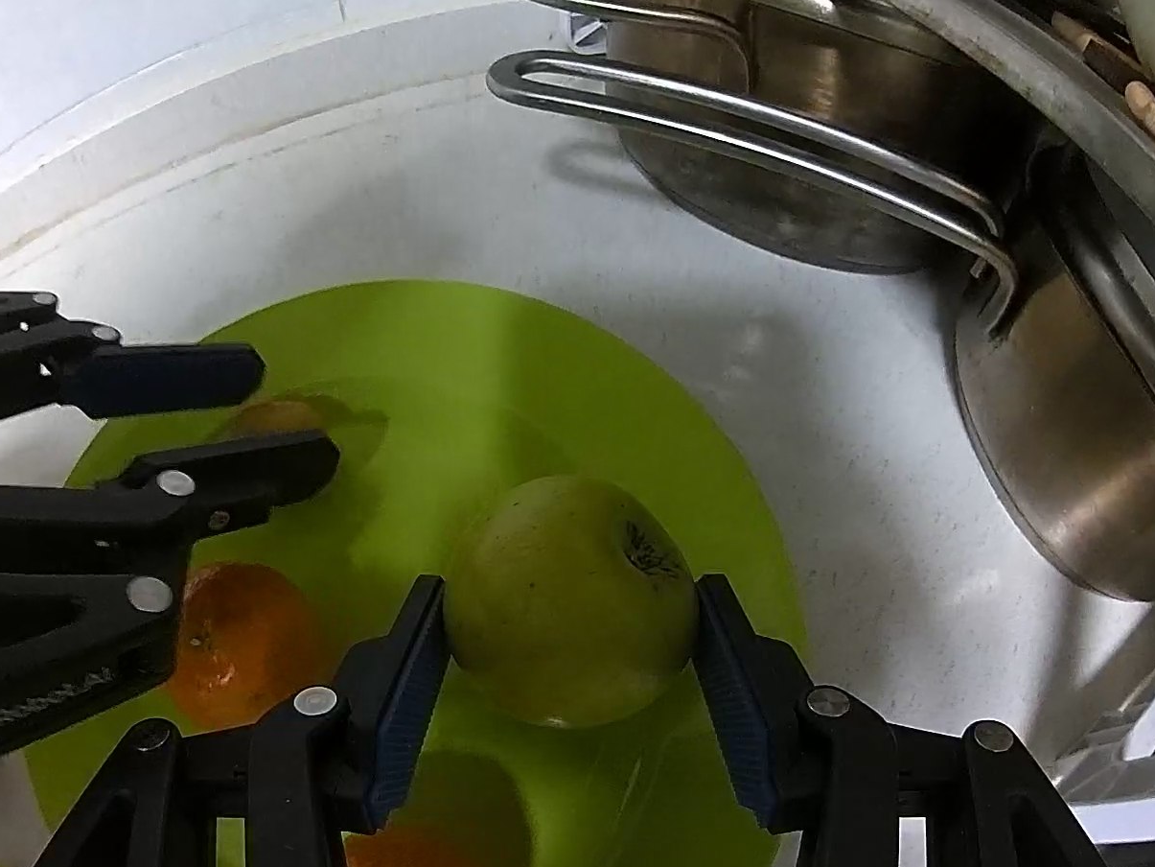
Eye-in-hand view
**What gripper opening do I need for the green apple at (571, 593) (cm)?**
4.5 cm

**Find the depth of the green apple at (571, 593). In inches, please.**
Maybe 3.6 in.

